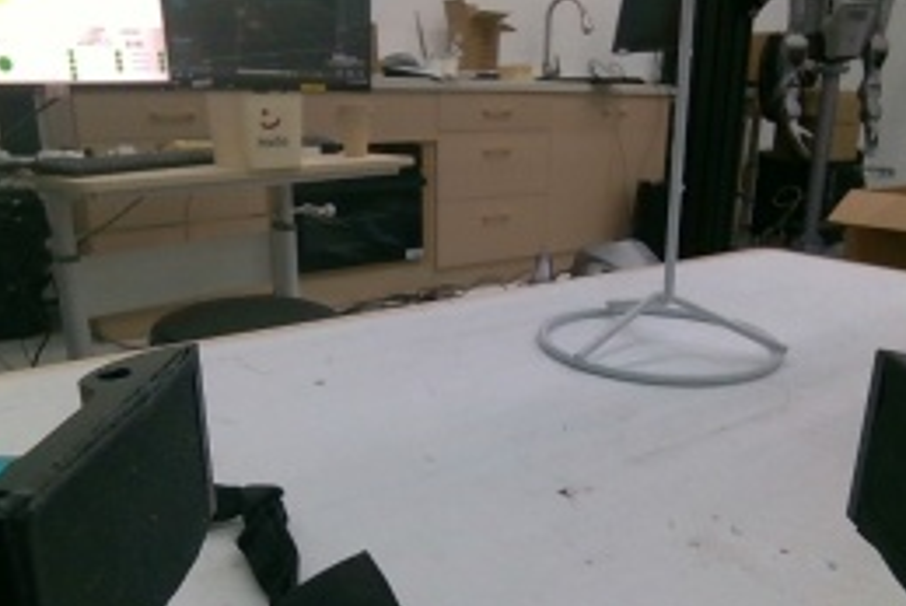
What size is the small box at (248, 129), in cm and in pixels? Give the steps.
Real span ≈ 18.1 cm
Edge pixels: (211, 129), (302, 129)
Span in the image = 302 − 211 = 91 px
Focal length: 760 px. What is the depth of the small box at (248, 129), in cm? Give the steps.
Distance from the camera = focal length × real span ÷ span in the image = 760 × 18.1 ÷ 91 = 151.2 cm
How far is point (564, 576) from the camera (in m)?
0.227
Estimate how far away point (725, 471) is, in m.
0.293
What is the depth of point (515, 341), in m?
0.450
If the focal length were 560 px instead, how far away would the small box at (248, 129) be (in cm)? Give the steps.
Distance from the camera = focal length × real span ÷ span in the image = 560 × 18.1 ÷ 91 = 111.4 cm
